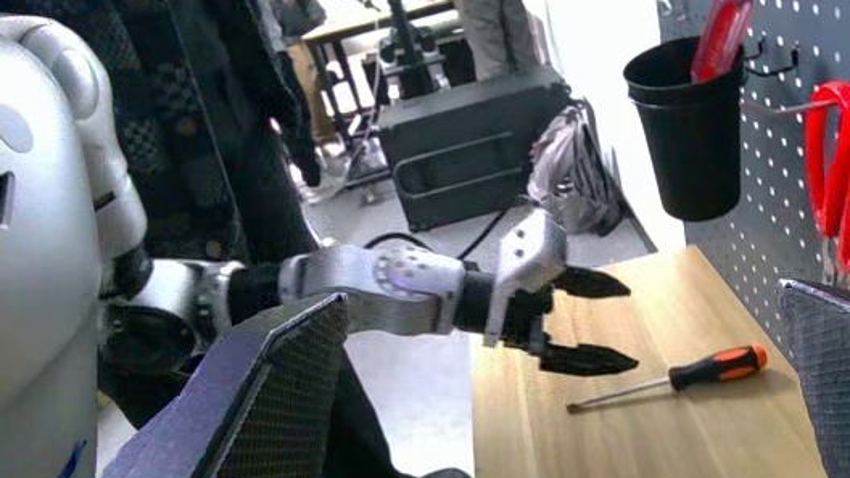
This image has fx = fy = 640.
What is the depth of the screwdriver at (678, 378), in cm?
55.6
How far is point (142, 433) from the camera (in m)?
0.065
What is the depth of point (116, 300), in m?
0.426
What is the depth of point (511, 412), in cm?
58.2
